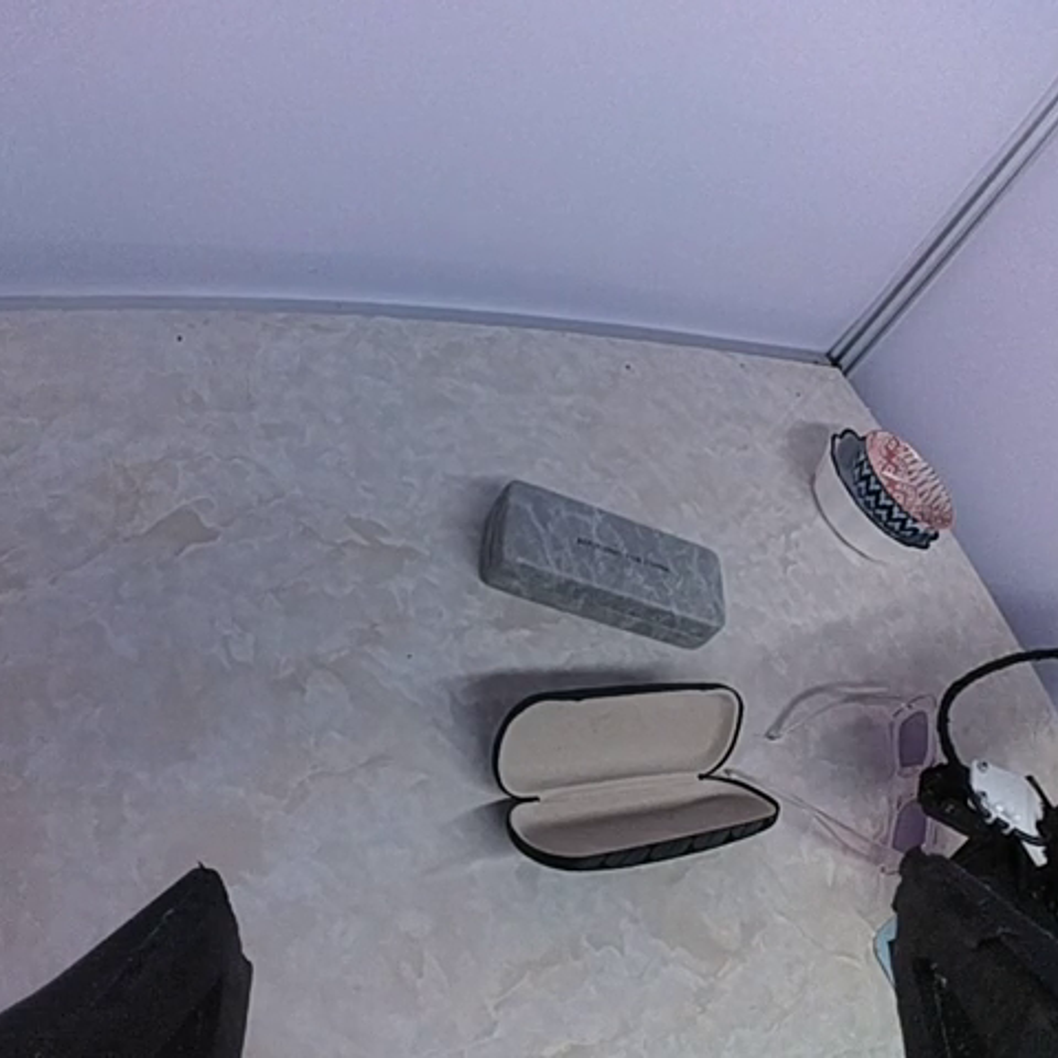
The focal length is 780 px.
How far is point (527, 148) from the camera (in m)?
0.548
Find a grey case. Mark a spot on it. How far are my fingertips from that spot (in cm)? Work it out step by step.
Where the fingertips would meet: pixel (567, 915), depth ≈ 9.4 cm
Grey case: pixel (563, 552), depth ≈ 47.2 cm
Ahead = object depth − fingertip depth = 47.2 − 9.4 = 37.8 cm
Right of the fingertips ≈ 0.2 cm
Down from the fingertips ≈ -3.8 cm
Distance = √(ahead² + right² + down²) = √(37.8² + 0.2² + (-3.8)²) = 38.0 cm
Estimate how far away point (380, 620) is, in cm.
42.7
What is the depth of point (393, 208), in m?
0.548
